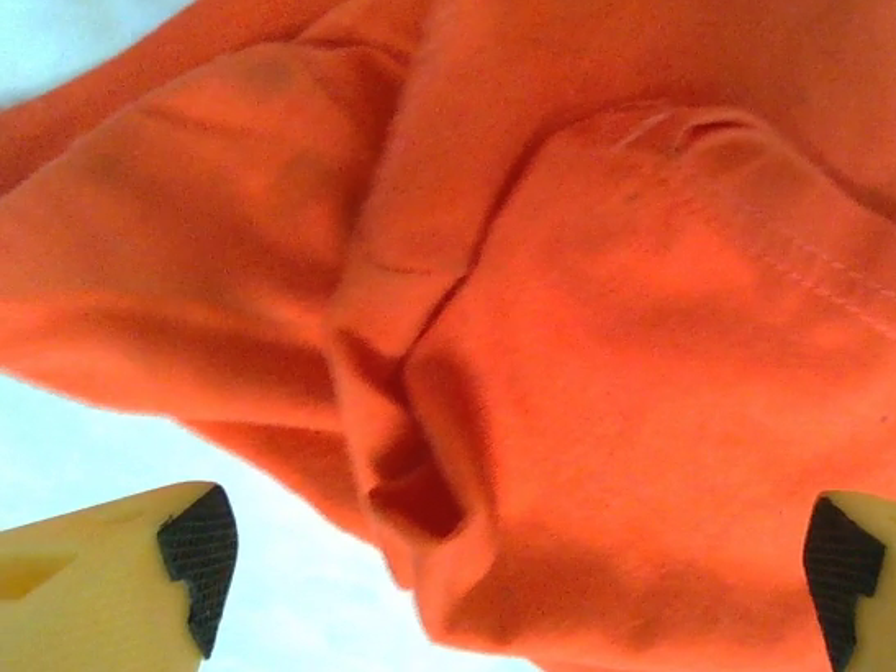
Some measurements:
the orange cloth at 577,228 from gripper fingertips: 5.6 centimetres
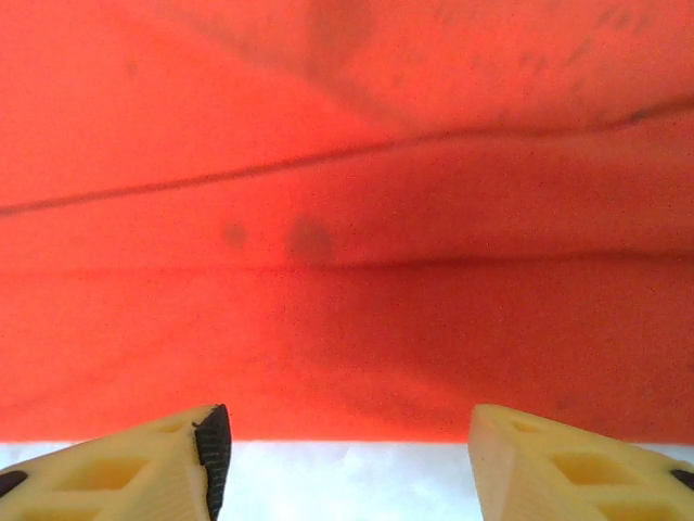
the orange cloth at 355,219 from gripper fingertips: 9.1 centimetres
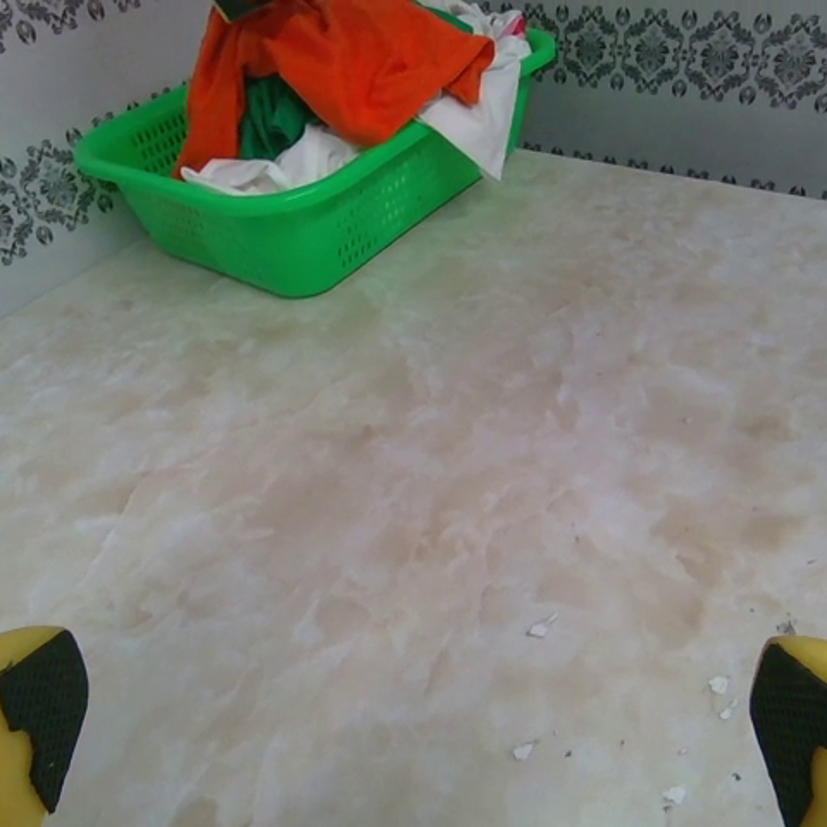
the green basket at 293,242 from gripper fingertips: 39.5 centimetres
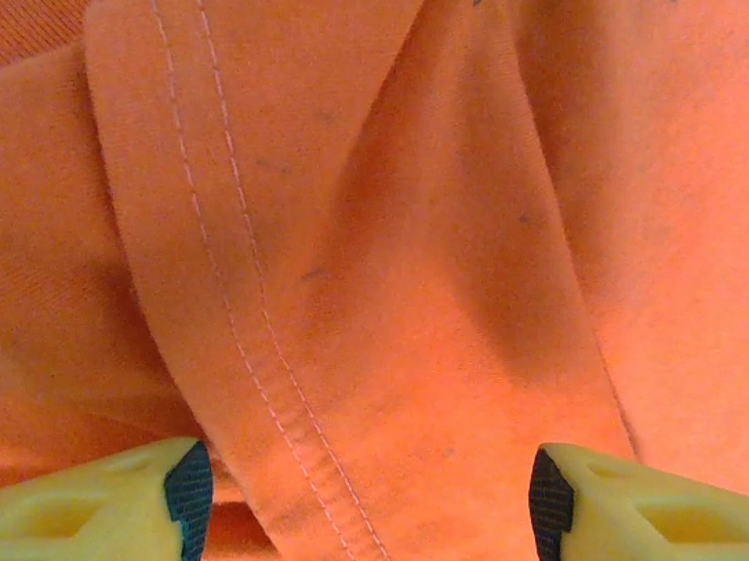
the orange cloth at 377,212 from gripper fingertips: 4.4 centimetres
